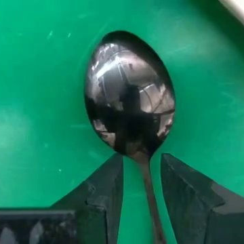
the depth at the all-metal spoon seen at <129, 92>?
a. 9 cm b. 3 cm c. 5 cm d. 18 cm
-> a
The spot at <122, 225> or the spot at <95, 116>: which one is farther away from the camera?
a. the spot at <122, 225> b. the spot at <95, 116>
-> a
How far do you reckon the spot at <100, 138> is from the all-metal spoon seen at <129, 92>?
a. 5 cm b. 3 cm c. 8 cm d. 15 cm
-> b
